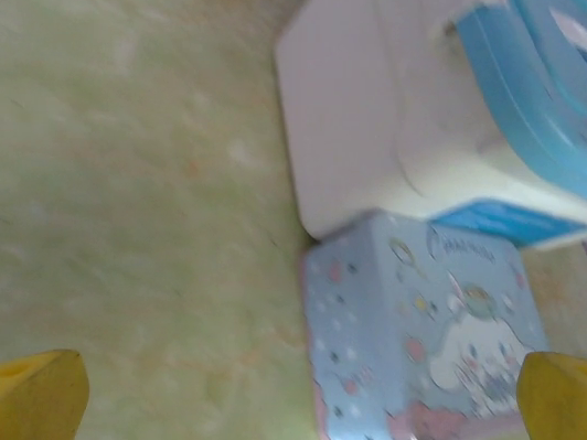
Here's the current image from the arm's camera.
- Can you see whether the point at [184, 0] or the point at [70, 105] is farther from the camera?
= point at [184, 0]
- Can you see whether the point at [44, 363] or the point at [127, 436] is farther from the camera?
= point at [127, 436]
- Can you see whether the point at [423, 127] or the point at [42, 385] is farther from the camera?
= point at [423, 127]
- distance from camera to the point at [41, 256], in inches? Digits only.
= 8.1
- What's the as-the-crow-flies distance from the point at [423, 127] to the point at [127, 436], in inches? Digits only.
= 8.2
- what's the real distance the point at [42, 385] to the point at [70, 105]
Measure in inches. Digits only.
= 8.1
